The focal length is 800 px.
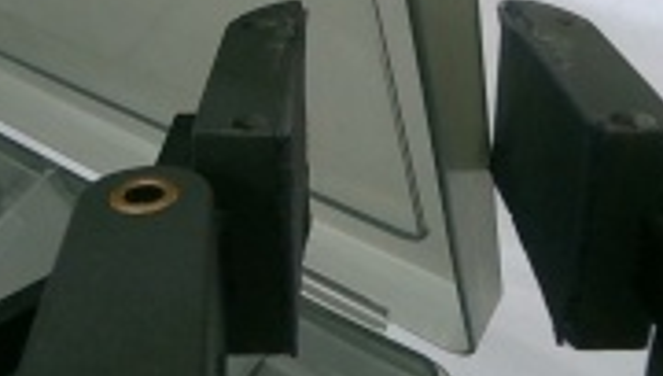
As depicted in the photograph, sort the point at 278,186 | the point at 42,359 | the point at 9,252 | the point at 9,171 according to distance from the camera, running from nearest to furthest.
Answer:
1. the point at 42,359
2. the point at 278,186
3. the point at 9,252
4. the point at 9,171

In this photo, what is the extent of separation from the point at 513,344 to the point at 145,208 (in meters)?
0.131

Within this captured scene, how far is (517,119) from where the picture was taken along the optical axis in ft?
0.313

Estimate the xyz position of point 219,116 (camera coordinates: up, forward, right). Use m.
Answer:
(0.007, 0.075, -0.011)

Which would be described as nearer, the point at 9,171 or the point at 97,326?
the point at 97,326

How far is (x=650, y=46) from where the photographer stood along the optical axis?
0.730ft

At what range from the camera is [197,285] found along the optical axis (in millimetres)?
61

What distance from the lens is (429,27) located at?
0.279 ft

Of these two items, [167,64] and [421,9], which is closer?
[421,9]

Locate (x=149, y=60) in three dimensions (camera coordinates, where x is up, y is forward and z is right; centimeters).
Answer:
(2.3, 14.2, -3.3)

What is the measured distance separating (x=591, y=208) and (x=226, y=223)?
0.114 ft

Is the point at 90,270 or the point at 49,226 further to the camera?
the point at 49,226

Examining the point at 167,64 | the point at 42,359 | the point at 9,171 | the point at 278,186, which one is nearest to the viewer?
the point at 42,359

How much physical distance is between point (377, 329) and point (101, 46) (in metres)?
0.075

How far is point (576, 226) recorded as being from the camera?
7.9 cm

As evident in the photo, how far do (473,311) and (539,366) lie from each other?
0.192 feet

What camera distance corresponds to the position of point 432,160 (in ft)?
0.327

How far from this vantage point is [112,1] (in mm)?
134

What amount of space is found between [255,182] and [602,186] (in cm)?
3.3

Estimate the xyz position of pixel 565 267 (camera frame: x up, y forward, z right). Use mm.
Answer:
(-8, 83, 24)

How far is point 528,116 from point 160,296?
50 mm

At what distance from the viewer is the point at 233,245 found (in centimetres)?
7.8

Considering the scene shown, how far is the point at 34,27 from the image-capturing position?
16.6 centimetres
